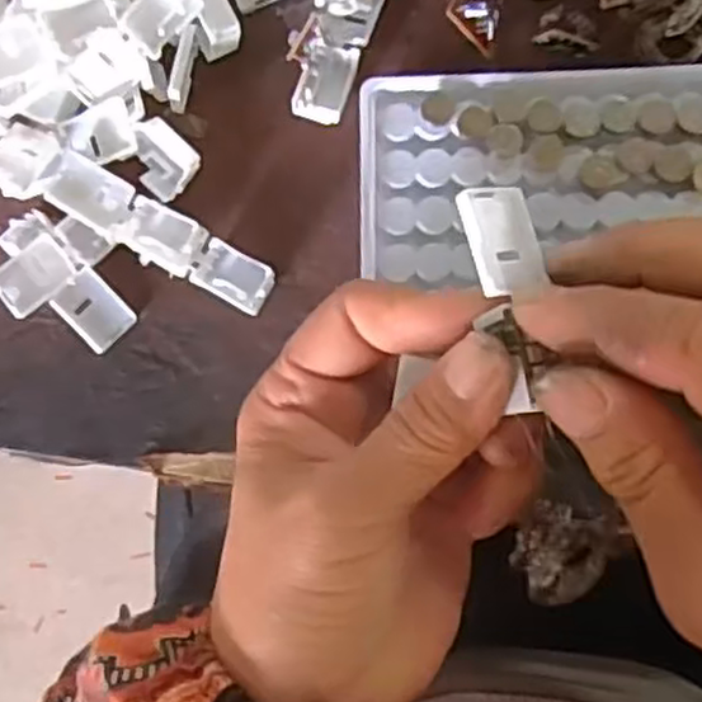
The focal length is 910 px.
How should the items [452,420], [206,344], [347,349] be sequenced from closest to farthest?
[452,420] → [347,349] → [206,344]

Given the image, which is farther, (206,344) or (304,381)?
(206,344)

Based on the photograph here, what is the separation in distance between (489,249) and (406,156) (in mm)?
97

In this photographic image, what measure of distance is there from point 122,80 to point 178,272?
2.77 inches

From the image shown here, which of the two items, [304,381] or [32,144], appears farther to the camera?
[32,144]

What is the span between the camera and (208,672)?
0.789 ft

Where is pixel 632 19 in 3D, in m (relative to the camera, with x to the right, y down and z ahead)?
(0.095, -0.113, 0.319)

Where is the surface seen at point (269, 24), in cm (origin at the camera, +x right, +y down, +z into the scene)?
(-3.0, -11.9, 32.8)

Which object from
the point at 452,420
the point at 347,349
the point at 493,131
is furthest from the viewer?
the point at 493,131

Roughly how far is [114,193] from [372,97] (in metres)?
0.096

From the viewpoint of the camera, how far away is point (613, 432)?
0.654 ft

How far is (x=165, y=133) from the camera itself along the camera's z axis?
31.4 centimetres

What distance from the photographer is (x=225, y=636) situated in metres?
0.243

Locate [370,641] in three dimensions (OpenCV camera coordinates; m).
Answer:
(0.004, 0.074, 0.236)

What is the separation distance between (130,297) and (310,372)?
11.0 cm

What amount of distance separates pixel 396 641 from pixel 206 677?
0.166 ft

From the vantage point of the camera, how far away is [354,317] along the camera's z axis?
24.2 centimetres

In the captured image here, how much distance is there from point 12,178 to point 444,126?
15.2cm

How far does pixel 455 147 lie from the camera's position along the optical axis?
310mm

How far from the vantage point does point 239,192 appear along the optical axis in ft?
1.077

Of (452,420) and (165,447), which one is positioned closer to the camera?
(452,420)

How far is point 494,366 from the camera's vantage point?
215mm

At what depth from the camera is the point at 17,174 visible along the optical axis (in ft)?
1.026
